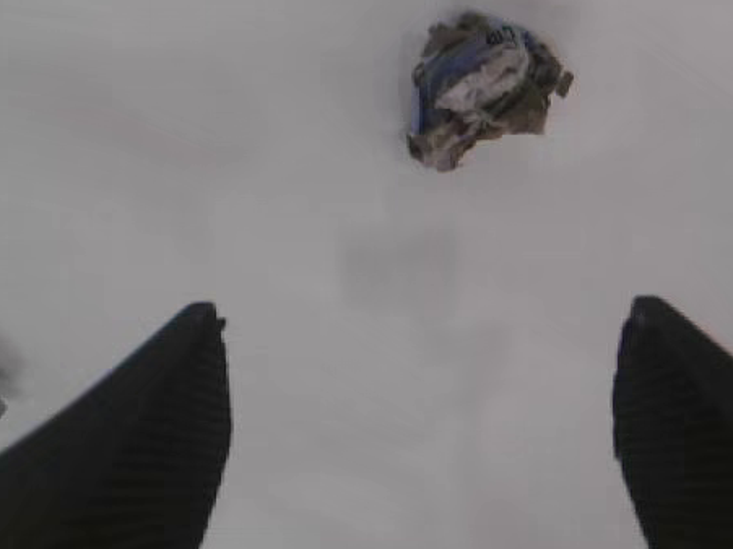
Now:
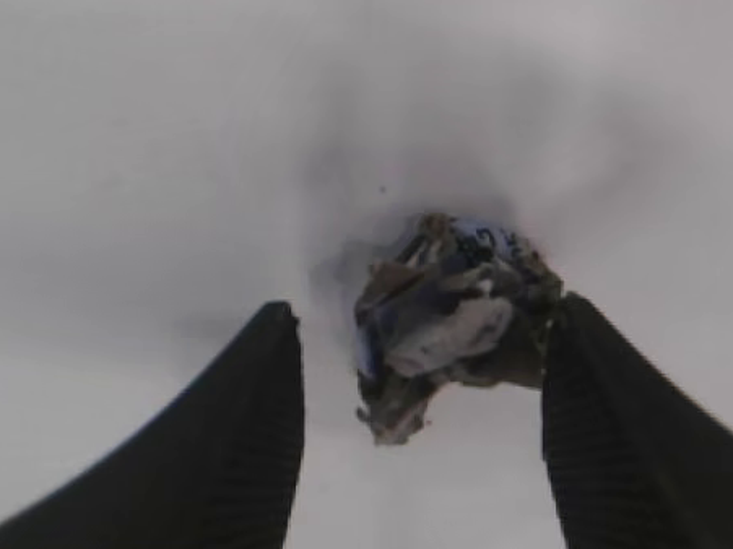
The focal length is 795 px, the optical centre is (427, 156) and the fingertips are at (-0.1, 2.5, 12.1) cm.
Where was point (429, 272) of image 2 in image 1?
[471, 37]
